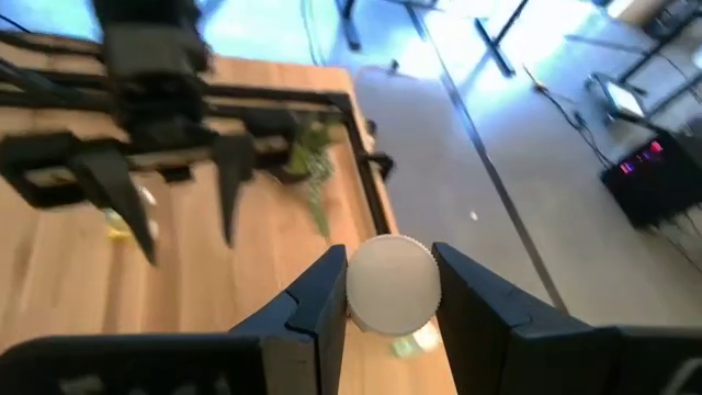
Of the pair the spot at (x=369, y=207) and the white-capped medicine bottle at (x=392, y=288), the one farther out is the spot at (x=369, y=207).
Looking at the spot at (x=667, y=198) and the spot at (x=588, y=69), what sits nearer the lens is the spot at (x=667, y=198).
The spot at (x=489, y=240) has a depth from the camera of 1.91 metres.
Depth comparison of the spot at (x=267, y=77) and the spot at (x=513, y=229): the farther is the spot at (x=513, y=229).
